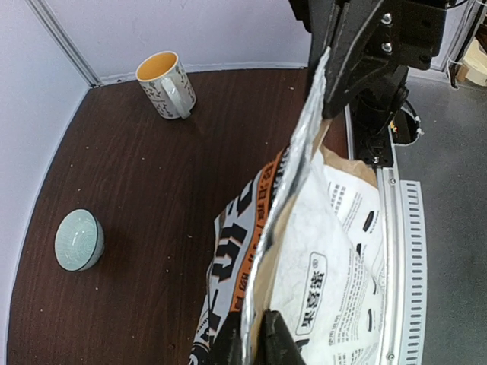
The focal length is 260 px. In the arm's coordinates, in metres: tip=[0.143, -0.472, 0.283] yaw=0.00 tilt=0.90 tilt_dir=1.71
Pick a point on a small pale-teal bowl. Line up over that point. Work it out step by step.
Small pale-teal bowl: pixel (80, 239)
Where the gripper would land: (253, 323)
Offset right in the picture ≈ -0.360 m
Offset up in the picture ≈ 0.097 m
Picture right, in the arm's axes = (cos(yaw), sin(yaw)) = (cos(0.00), sin(0.00)) = (1.000, 0.000)
Picture up, in the arm's axes = (-sin(yaw), cos(yaw)) = (0.000, 1.000)
Move = offset right · picture right + offset up · picture up = -0.360 · (1.000, 0.000) + 0.097 · (0.000, 1.000) = (-0.360, 0.097) m
Target = tip + move = (0.143, -0.472) + (-0.360, 0.097) = (-0.217, -0.375) m
Length of the move = √((-0.360)² + 0.097²) = 0.373 m
Already lined up (within 0.02 m)? 0.373 ≥ 0.02, so no
